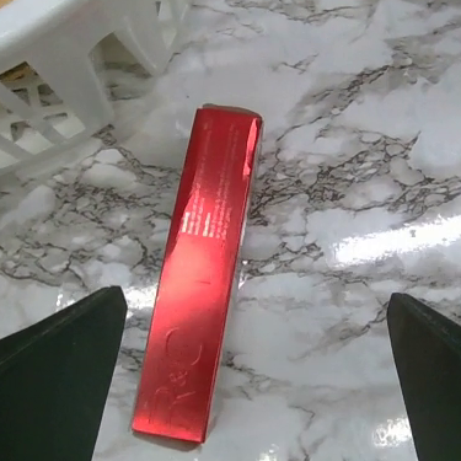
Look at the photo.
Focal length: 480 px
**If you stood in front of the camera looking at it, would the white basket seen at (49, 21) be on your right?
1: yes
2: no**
1

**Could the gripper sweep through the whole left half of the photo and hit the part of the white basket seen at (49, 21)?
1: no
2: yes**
2

